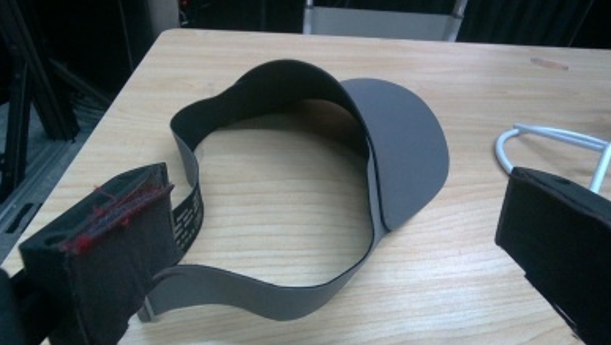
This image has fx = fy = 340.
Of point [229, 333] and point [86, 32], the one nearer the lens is point [229, 333].
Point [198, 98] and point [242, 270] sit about 19.9cm from each other.
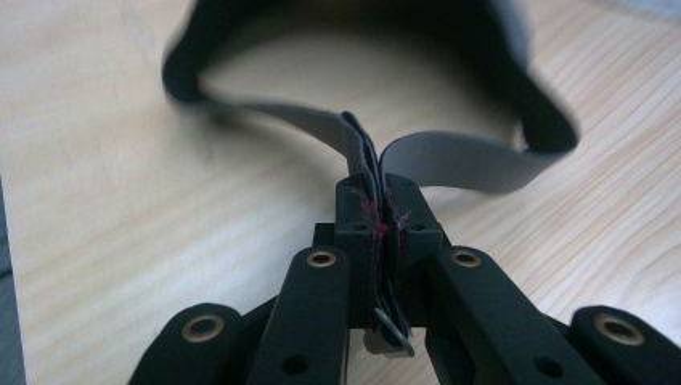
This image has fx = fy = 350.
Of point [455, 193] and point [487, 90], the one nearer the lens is point [455, 193].
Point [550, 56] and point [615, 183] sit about 7.6cm from each other.
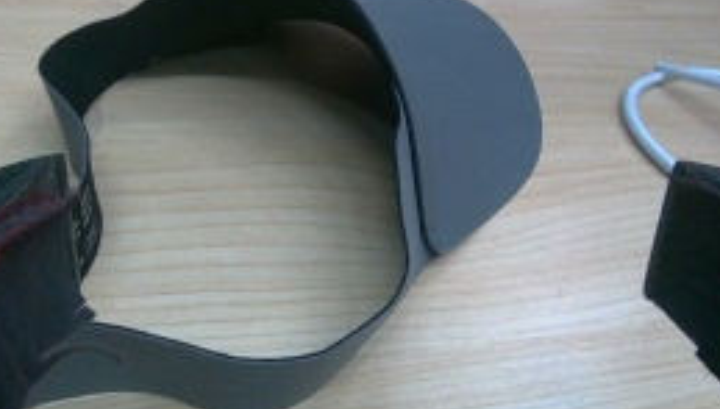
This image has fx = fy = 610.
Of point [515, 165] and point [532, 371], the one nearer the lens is point [532, 371].
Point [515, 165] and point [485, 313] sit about 7.6cm from each other.
